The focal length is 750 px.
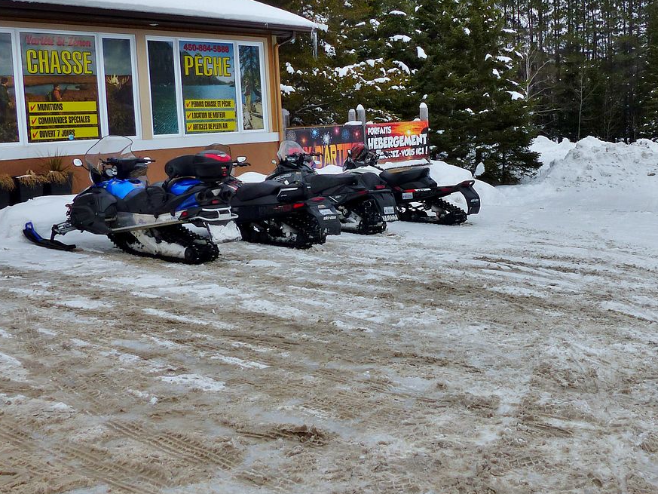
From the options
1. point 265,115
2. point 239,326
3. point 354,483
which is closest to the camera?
point 354,483

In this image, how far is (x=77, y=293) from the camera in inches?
237

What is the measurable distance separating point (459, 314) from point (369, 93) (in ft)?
50.9

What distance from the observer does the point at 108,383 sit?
12.7ft

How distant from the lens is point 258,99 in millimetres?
14510

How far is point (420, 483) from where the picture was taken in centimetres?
275

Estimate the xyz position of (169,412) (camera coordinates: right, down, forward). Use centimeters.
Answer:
(-71, 74, 348)

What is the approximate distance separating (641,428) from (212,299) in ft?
11.1

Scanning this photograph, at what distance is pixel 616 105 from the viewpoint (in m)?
42.8

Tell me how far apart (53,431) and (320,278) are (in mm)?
3438

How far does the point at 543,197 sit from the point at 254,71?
603cm

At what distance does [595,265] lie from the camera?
7011mm

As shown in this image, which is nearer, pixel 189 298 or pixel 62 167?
pixel 189 298

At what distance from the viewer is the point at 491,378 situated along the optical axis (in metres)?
3.84

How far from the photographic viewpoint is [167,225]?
291 inches

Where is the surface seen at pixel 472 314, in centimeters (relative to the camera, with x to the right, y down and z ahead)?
(100, 47, 517)

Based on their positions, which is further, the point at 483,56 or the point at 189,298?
the point at 483,56

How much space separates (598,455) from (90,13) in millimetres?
10627

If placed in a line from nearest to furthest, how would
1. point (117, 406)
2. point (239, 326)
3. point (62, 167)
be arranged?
1. point (117, 406)
2. point (239, 326)
3. point (62, 167)

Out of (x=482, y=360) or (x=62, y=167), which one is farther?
(x=62, y=167)

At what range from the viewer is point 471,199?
34.5ft

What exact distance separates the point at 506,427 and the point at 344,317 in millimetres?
2048

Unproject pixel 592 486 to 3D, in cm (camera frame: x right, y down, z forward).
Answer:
(95, 86, 269)
